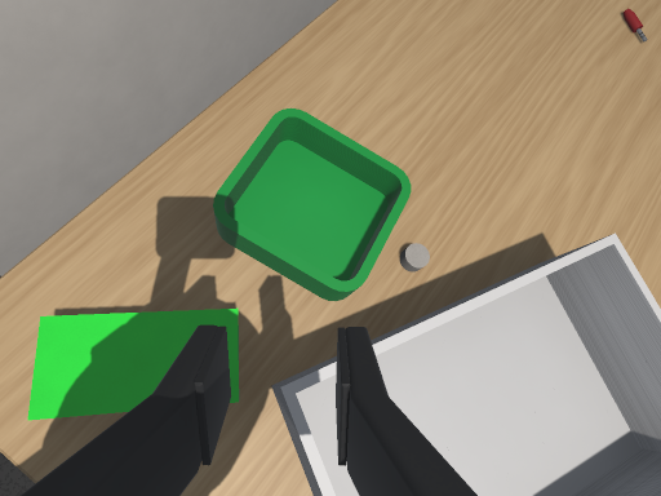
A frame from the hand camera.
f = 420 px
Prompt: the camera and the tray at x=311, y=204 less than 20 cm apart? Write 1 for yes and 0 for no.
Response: 0

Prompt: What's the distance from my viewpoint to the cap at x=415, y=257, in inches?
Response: It's 11.1 in away.

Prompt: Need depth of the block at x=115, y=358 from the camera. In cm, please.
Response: Somewhere near 21.6 cm.

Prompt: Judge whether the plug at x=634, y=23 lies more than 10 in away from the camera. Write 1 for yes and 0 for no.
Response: 1

